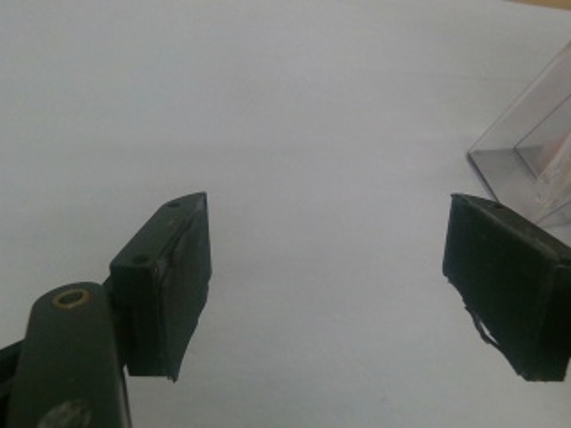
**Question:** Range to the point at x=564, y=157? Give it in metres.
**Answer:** roughly 0.197 m

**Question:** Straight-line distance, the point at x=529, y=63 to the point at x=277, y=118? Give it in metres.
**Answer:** roughly 0.259 m

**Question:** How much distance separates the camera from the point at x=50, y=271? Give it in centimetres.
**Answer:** roughly 13.9 cm

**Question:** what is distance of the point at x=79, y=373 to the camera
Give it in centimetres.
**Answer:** roughly 5.1 cm

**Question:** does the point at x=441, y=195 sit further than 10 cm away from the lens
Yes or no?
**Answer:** yes

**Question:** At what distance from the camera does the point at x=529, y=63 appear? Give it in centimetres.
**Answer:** roughly 33.2 cm

